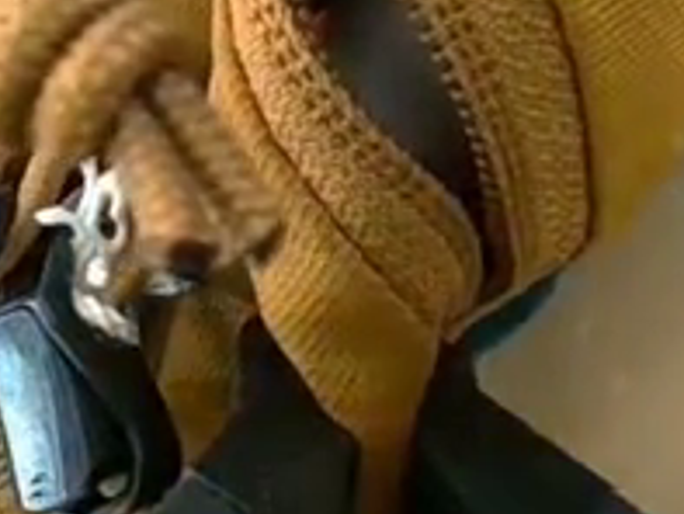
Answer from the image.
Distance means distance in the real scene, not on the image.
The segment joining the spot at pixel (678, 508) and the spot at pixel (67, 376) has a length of 0.091 metres.
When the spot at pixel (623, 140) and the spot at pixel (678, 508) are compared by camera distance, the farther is the spot at pixel (678, 508).
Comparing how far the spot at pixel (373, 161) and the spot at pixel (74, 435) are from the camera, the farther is the spot at pixel (74, 435).
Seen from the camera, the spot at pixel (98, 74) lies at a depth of 0.093 metres.
